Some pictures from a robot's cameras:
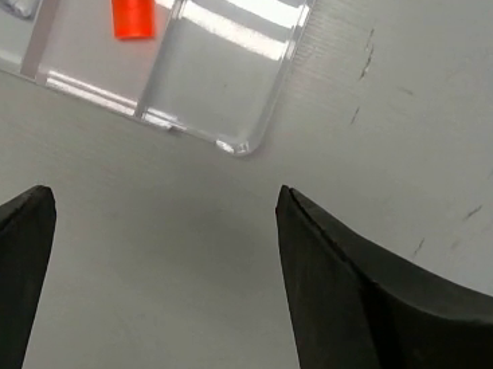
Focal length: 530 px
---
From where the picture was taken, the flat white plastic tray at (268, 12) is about 0.347 m away.
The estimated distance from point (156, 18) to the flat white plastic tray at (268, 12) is 0.075 m.
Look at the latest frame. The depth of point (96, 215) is 0.376 m.
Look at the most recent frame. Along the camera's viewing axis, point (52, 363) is 0.401 m out.
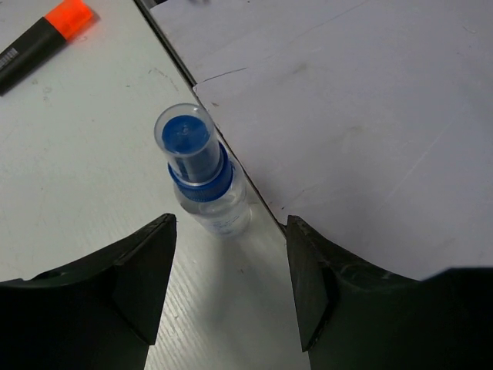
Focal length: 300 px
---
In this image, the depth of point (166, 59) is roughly 0.249 m.
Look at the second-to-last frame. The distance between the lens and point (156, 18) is 0.343 m.
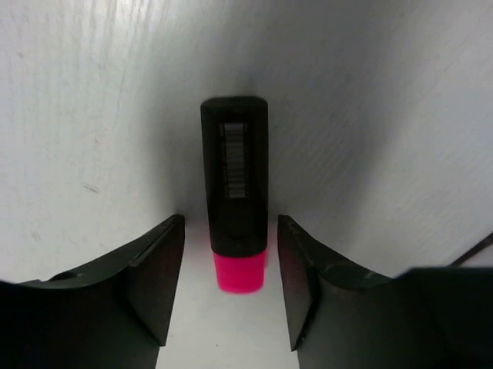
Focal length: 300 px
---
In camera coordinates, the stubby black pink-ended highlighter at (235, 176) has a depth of 0.120 m.
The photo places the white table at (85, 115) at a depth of 0.114 m.
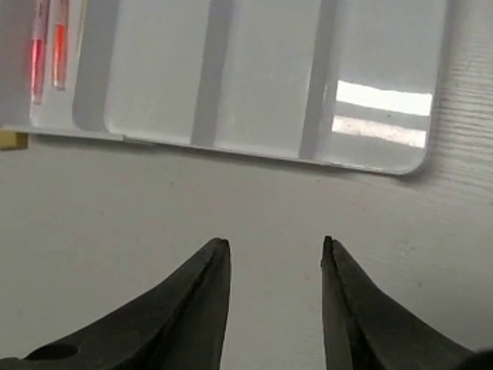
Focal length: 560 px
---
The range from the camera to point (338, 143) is 0.374 m.
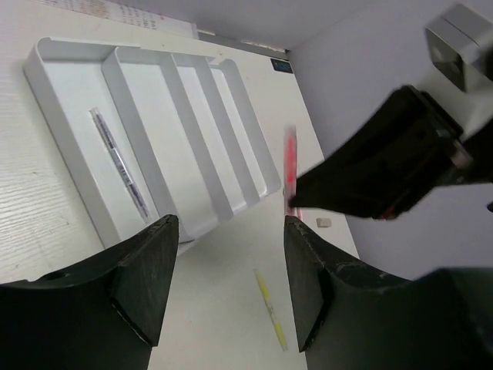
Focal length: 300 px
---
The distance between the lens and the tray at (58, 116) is 0.311 m.
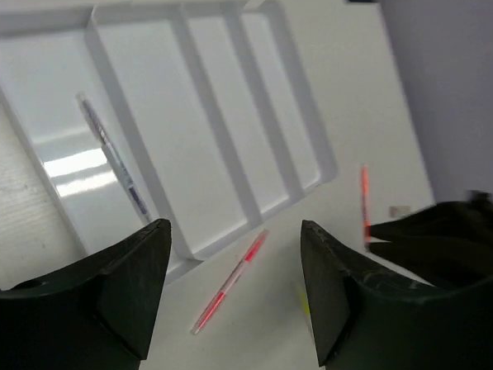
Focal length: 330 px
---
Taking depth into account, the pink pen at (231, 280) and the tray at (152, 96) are 0.230 m apart.
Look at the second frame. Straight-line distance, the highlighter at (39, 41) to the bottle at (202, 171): 0.241 m.
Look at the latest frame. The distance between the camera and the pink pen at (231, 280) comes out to 0.390 m.
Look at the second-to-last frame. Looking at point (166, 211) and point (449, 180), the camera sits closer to point (449, 180).
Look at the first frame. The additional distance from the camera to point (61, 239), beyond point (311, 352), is 0.260 m.
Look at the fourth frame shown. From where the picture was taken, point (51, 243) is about 0.482 m away.
